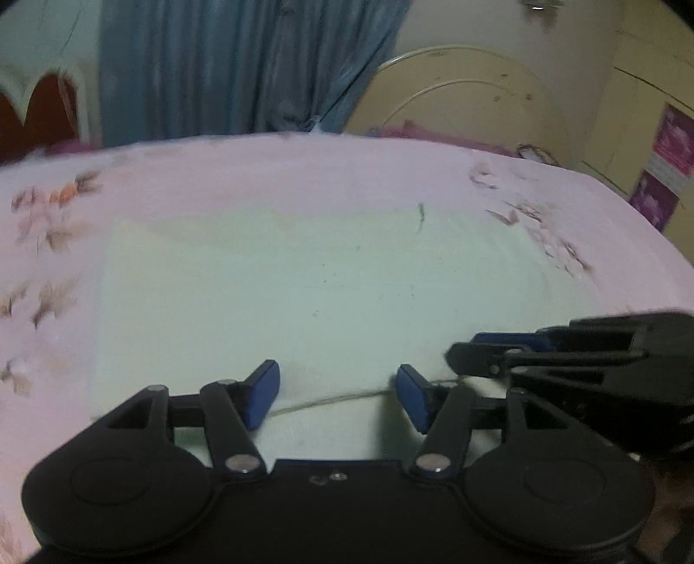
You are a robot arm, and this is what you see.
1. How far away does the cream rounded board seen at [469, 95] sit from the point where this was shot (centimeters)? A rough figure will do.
Approximately 144 cm
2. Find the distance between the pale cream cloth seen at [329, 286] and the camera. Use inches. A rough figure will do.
Approximately 8 in
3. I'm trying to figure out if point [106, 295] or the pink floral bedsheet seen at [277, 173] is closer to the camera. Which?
Point [106, 295]
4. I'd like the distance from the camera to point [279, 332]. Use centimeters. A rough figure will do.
Approximately 17 cm
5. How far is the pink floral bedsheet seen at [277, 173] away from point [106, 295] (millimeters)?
Approximately 208 mm
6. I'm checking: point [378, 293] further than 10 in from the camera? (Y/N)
N
